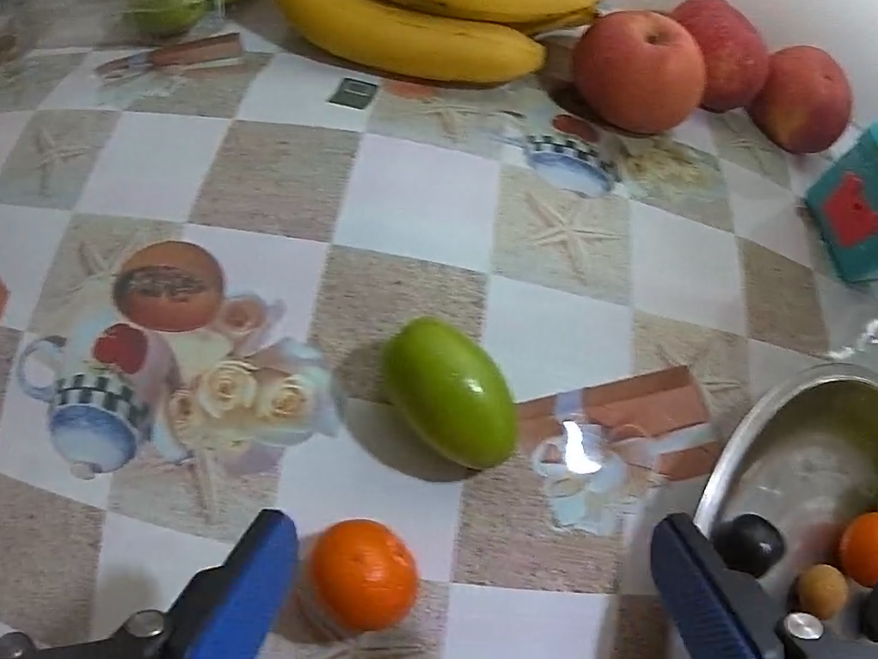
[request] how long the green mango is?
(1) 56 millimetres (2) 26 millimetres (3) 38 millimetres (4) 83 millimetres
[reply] 1
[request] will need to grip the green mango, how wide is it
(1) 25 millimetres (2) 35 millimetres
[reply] 2
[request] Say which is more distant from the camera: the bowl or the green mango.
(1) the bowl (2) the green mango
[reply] 1
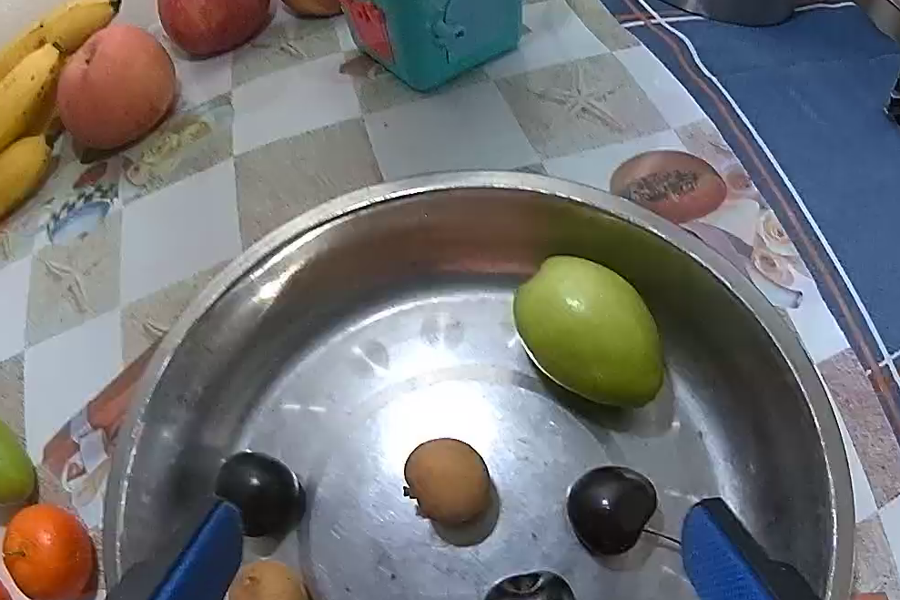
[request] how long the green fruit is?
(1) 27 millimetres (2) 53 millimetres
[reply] 2
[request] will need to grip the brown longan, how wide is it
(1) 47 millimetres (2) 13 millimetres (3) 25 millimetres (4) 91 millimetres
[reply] 3
